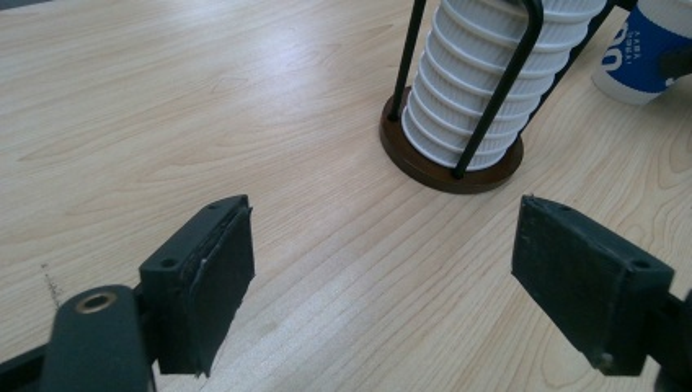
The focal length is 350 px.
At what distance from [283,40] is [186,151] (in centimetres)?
15.0

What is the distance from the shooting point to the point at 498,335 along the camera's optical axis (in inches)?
7.26

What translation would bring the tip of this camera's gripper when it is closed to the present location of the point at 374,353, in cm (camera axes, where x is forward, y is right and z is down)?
(5.9, 0.4, 7.1)

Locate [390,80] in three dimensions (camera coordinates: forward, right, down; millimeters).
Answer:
(303, 40, -98)

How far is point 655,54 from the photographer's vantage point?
29.6 centimetres

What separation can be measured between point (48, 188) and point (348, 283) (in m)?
0.181

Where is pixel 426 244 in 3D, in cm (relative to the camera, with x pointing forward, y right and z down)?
(21.2, 4.9, 2.9)

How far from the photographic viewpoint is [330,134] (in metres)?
0.256

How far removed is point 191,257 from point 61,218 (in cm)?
17.8

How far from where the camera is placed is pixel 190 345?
0.215ft

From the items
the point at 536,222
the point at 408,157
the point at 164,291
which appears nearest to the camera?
the point at 164,291

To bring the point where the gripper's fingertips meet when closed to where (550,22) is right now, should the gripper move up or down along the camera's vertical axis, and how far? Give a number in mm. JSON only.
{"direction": "up", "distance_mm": 83}

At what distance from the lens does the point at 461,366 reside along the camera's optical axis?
0.173 meters

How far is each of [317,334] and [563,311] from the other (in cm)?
12.1

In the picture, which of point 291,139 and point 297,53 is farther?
point 297,53

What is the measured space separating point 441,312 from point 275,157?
14.1 centimetres

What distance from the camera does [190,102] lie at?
10.16 inches

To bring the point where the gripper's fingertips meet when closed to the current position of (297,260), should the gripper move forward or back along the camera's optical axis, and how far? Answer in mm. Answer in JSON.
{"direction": "forward", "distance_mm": 83}

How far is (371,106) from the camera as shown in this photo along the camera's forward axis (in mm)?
280

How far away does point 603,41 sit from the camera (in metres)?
0.400

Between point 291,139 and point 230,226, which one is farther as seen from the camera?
point 291,139

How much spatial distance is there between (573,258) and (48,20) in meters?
0.407

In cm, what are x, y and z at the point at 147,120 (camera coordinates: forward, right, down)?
(24.2, -13.6, -5.2)

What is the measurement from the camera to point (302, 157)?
0.240 m

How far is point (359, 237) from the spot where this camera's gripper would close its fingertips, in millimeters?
98

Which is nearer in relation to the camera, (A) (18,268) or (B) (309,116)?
(A) (18,268)

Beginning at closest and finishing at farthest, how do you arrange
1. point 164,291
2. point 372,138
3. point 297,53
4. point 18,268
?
point 164,291, point 18,268, point 372,138, point 297,53
